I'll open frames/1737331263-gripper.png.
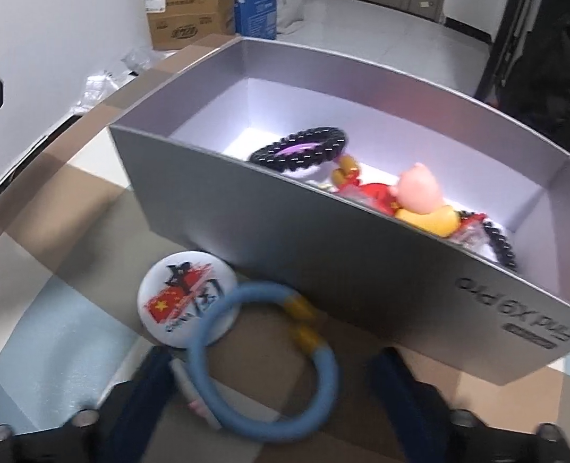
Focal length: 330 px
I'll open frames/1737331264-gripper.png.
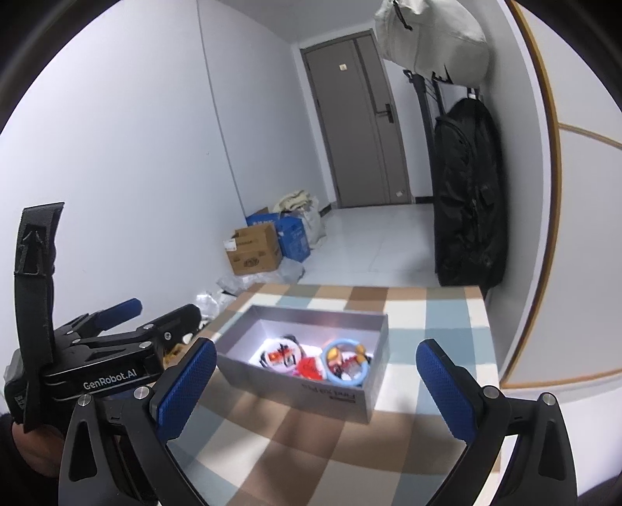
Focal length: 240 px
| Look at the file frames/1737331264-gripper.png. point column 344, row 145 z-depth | 231.2 cm |
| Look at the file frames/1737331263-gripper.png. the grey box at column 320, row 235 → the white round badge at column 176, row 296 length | 6.5 cm |
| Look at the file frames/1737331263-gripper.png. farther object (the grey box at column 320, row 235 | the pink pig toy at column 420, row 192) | the pink pig toy |
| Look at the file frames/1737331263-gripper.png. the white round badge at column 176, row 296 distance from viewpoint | 12.3 cm |
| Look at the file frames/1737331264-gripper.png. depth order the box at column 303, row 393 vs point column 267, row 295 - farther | point column 267, row 295 |
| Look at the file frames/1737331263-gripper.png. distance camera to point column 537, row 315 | 7.1 cm |
